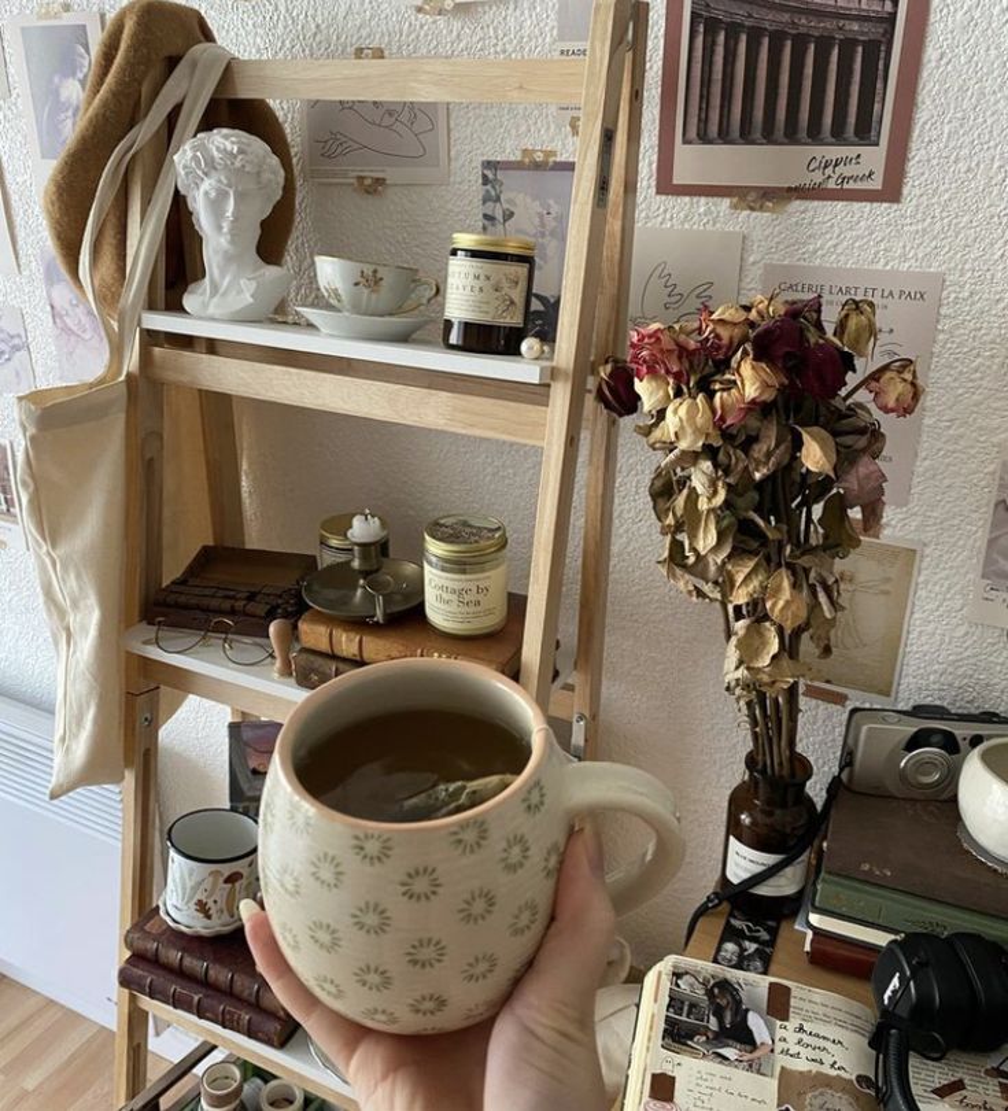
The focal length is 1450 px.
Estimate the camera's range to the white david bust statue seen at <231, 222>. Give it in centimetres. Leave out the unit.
124
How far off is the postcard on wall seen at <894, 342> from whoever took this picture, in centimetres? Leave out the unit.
119
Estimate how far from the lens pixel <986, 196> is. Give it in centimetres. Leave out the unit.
114
